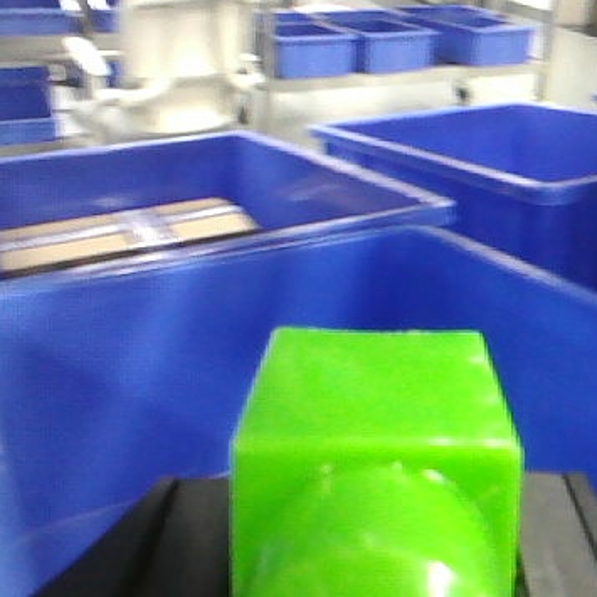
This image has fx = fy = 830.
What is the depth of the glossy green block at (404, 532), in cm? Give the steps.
Physical size: about 3.0 cm
Opposite edges: (232, 532), (517, 532)
Size in pixels = 517 - 232 = 285 px
Distance from the camera = focal length * physical size / size in pixels = 830 * 3.0 / 285 = 8.7 cm
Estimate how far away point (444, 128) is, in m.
1.147
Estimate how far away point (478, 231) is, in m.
0.781
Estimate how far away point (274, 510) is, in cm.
8.6
